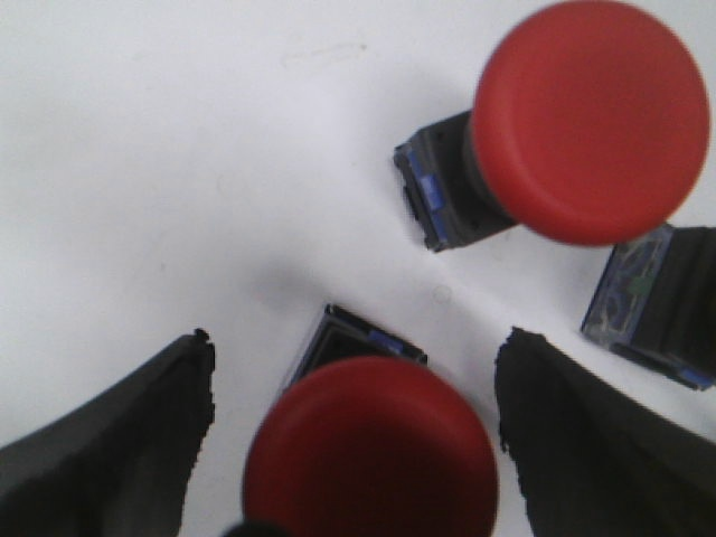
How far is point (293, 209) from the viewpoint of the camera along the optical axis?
0.508 feet

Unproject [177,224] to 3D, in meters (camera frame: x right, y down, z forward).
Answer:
(-0.050, -0.005, 0.151)

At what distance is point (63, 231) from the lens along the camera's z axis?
14.8 centimetres

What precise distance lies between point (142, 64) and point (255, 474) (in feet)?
0.385

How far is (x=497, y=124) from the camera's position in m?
0.085

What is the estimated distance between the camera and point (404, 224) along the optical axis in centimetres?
15.8

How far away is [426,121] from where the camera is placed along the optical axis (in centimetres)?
16.0

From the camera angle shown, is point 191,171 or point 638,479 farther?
point 191,171

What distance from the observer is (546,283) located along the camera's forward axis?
16.3 cm

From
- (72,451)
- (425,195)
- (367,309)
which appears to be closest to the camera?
(72,451)

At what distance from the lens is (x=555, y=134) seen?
0.279 ft

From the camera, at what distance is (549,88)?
0.279 feet

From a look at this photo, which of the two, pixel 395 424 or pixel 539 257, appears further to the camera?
pixel 539 257

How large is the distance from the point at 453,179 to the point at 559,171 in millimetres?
37

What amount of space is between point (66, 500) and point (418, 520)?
47 millimetres

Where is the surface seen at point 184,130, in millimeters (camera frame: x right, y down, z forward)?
(-48, -31, 152)

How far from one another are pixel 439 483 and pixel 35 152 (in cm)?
13.3

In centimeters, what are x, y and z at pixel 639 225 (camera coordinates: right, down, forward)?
(4.4, -0.3, 8.7)

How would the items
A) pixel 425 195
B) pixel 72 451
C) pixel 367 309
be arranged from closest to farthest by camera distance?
1. pixel 72 451
2. pixel 425 195
3. pixel 367 309

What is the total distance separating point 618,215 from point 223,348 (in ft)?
0.352

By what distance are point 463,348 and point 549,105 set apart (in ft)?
0.297

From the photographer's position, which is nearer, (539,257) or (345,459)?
(345,459)

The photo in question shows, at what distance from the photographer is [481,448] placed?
82 millimetres
